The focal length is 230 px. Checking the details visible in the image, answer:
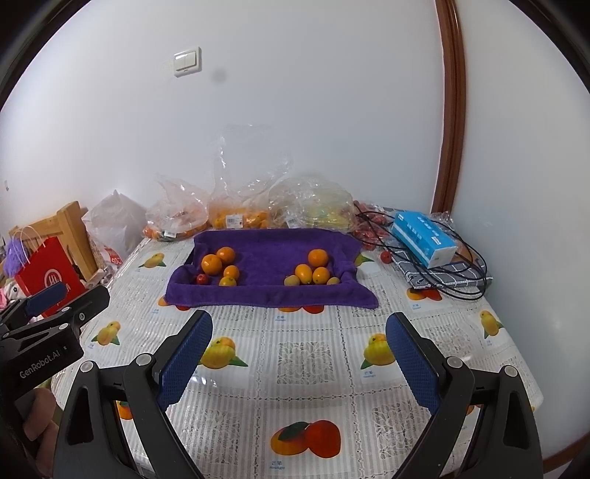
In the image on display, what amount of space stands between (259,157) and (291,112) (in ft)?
0.673

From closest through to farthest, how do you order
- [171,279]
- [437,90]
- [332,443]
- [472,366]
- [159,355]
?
[159,355] < [332,443] < [472,366] < [171,279] < [437,90]

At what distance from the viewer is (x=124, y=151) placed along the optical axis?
1.853 ft

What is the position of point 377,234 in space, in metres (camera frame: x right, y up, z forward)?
(0.191, 0.040, 0.528)

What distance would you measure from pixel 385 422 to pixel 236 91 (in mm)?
779

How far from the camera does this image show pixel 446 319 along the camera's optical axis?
337 mm

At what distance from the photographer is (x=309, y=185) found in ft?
1.417

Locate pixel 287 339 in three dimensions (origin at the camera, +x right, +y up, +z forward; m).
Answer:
(-0.018, -0.137, 0.331)

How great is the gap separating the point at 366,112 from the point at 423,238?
0.393 m

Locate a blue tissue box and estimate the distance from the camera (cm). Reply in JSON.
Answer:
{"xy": [424, 237], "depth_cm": 44.0}

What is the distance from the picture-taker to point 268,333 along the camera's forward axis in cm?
34.2

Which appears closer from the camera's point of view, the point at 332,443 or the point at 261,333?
the point at 332,443

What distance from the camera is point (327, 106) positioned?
21.18 inches

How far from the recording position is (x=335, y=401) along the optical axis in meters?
0.242

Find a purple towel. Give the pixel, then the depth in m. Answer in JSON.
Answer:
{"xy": [269, 254], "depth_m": 0.513}

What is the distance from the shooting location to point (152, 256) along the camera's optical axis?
0.515 m

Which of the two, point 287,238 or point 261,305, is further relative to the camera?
point 287,238

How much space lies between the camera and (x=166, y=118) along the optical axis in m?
0.527

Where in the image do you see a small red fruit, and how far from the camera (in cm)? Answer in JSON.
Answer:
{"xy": [201, 279], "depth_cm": 41.6}

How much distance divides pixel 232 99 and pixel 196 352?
25.76 inches
